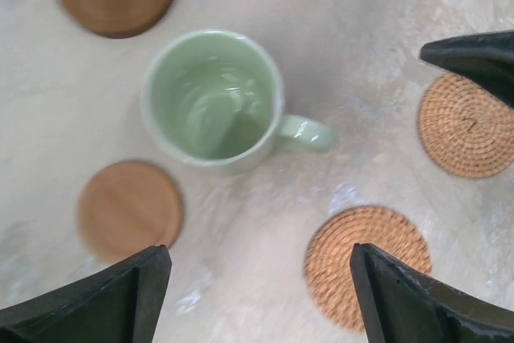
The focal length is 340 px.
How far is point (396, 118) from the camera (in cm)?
30.1
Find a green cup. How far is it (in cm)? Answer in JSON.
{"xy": [211, 98], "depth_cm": 30.1}
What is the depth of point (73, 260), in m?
0.29
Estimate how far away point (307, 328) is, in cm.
29.1
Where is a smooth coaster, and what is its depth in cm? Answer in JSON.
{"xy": [129, 207], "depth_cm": 28.9}
